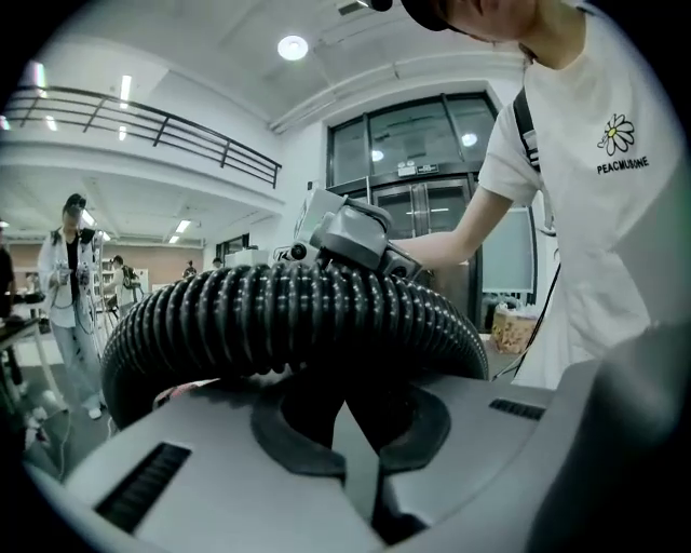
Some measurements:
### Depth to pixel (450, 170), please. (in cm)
202 cm.

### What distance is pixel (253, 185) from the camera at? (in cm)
264 cm.

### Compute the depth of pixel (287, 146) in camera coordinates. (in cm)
326 cm.

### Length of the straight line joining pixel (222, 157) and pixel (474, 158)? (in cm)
432 cm.

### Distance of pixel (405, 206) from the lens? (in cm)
251 cm.

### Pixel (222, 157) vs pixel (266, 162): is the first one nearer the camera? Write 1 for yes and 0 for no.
1

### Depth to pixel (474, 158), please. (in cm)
189 cm.

